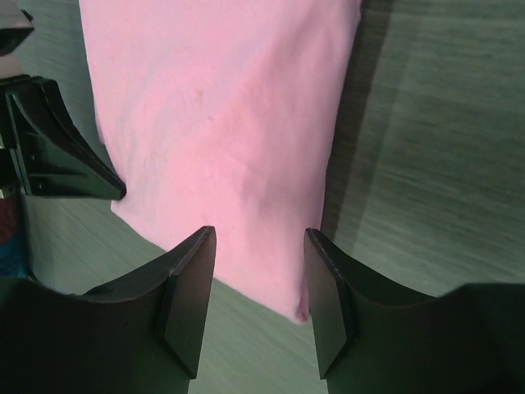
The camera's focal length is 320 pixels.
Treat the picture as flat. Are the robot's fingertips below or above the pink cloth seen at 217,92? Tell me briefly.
In the picture, the robot's fingertips are below the pink cloth seen at 217,92.
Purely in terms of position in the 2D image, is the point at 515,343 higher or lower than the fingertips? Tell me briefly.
In the 2D image, the point at 515,343 appears lower than the fingertips.
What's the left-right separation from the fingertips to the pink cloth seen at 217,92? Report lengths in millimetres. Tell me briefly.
Around 25 mm left.
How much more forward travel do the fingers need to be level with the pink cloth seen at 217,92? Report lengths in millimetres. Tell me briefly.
Roughly 91 mm ahead of the tips.
